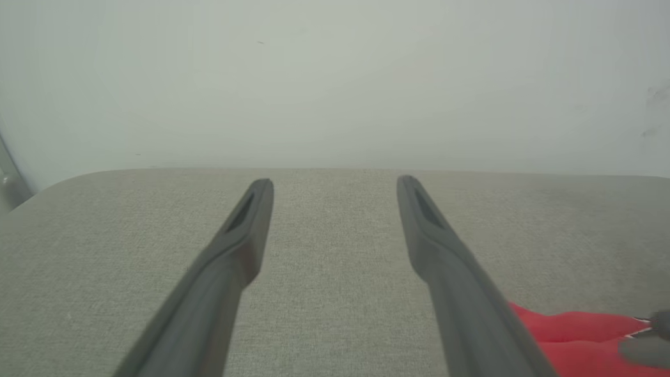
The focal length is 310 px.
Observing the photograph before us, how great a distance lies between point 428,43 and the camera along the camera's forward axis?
0.538 metres

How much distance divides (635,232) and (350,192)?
35.4 cm

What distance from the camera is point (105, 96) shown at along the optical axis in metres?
0.595

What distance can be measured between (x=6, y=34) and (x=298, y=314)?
2.381 ft

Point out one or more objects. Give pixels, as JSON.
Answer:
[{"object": "shirt", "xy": [556, 334]}]

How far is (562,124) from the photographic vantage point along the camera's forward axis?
628mm

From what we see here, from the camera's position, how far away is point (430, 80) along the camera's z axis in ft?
1.891

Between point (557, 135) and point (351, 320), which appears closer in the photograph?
point (351, 320)

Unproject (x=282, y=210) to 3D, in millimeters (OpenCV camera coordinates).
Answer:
(-62, 26, 384)

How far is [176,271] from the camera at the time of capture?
0.301m

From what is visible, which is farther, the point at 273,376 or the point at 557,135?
the point at 557,135

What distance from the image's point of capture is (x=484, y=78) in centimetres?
57.5

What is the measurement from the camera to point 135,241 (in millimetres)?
336

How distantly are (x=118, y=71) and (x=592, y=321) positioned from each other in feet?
2.477

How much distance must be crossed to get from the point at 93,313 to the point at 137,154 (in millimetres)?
484

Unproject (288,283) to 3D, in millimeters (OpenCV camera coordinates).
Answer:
(-42, 84, 289)

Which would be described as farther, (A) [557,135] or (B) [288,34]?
(A) [557,135]

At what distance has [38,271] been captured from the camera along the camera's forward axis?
0.998 ft
